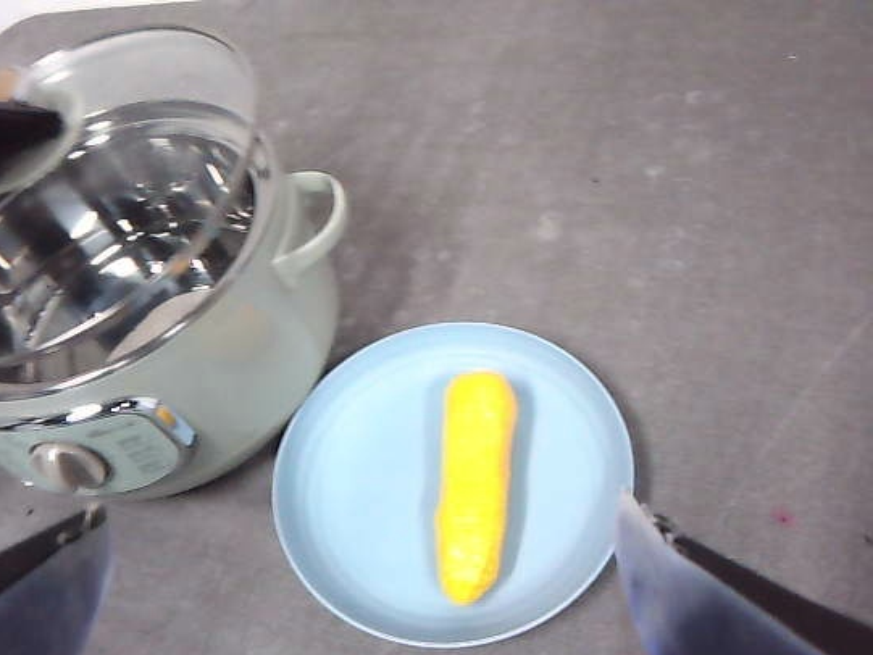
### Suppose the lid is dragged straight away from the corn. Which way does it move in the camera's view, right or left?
Left

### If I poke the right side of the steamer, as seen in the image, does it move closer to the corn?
No

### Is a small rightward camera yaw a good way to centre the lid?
No

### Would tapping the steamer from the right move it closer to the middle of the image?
No

